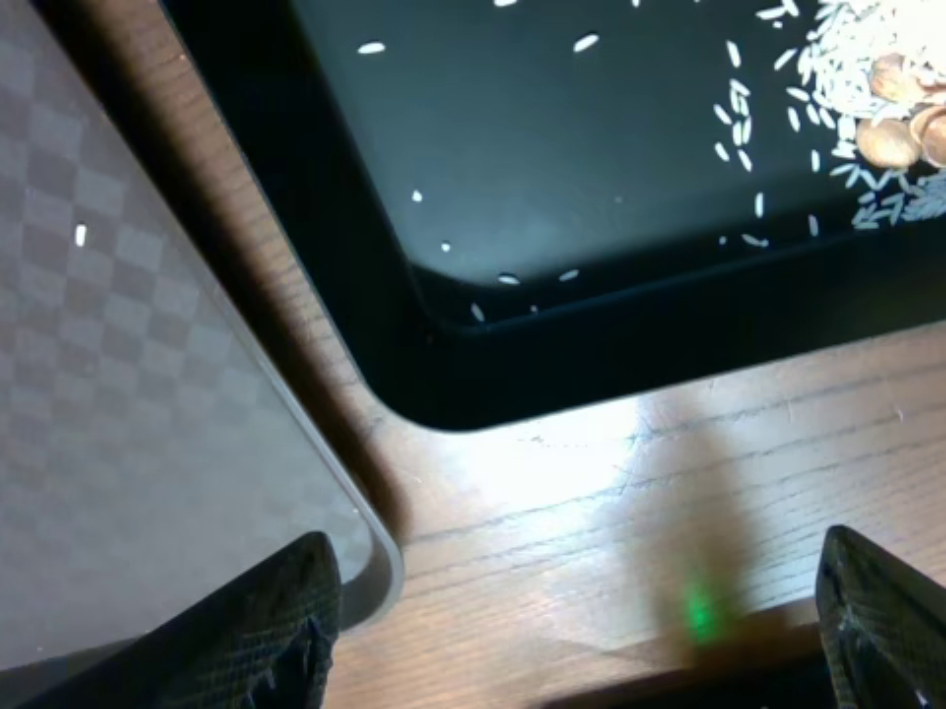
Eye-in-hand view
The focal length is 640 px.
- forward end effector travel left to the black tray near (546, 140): 113 millimetres
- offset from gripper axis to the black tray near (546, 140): left: 6 millimetres, up: 51 millimetres
